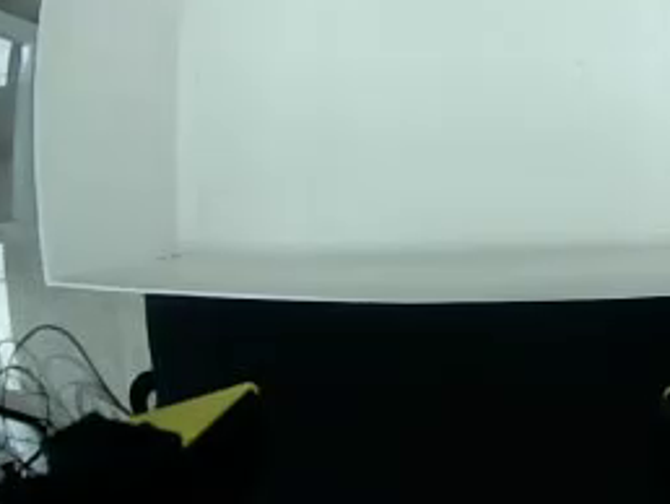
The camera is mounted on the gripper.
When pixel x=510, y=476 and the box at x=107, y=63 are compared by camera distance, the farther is pixel x=510, y=476.
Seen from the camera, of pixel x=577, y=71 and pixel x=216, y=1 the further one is pixel x=216, y=1.
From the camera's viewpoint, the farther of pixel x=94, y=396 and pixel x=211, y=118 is pixel x=94, y=396.
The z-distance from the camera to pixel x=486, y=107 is 330 millimeters.
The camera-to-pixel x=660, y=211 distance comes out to 311 millimeters.
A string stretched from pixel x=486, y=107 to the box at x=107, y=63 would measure 242 millimeters.
